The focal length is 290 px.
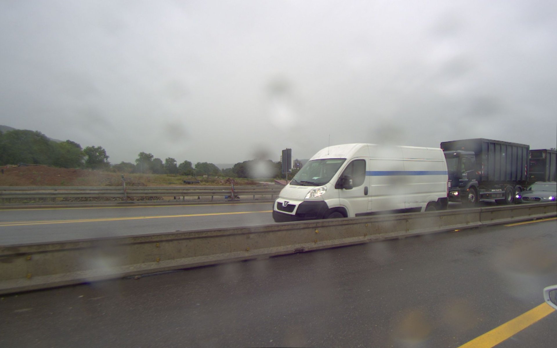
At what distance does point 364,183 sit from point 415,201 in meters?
2.35

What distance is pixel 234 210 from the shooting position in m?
12.1

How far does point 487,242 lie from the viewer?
6.59 meters

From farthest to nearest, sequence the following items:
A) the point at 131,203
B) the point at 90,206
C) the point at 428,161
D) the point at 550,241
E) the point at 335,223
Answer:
the point at 131,203 → the point at 90,206 → the point at 428,161 → the point at 550,241 → the point at 335,223

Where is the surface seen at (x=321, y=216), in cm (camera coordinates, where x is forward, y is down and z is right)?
(727, 98, 103)

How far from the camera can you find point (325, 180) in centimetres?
761

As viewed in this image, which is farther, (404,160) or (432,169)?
(432,169)

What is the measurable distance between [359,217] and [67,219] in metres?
8.97

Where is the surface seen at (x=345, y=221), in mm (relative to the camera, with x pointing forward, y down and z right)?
(6334, 958, 1431)

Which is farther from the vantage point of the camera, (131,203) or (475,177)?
(475,177)

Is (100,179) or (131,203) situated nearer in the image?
(131,203)

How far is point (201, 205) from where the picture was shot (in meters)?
14.0

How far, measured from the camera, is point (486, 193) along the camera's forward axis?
17.4m

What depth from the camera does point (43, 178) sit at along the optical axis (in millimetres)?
55242

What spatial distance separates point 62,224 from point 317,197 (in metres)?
7.31

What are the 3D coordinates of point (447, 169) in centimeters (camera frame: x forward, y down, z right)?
(967, -22, 564)

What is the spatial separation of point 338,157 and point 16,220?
983 cm

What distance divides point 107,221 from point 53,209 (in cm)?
496

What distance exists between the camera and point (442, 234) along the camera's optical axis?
821 cm

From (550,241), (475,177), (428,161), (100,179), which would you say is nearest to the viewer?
(550,241)

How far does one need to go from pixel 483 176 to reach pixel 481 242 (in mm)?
12585

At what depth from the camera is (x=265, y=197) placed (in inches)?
734

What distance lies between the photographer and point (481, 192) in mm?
16829
